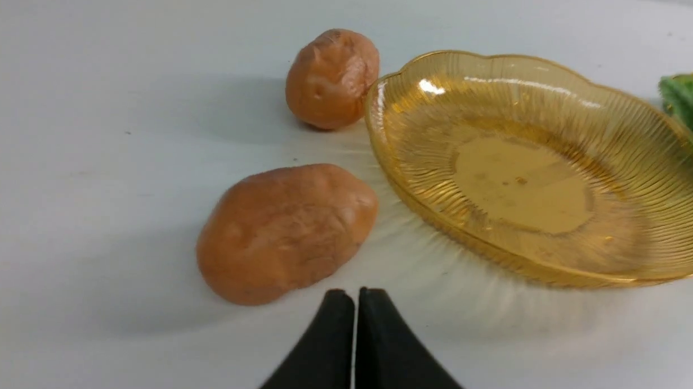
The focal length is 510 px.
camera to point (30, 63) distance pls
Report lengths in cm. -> roughly 38.8 cm
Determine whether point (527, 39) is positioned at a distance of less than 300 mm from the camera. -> no
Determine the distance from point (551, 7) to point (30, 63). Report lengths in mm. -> roughly 631 mm
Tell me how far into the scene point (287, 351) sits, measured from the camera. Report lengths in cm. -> roughly 24.8 cm
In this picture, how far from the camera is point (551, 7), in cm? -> roughly 70.5 cm
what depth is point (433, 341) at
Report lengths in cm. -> roughly 26.8 cm
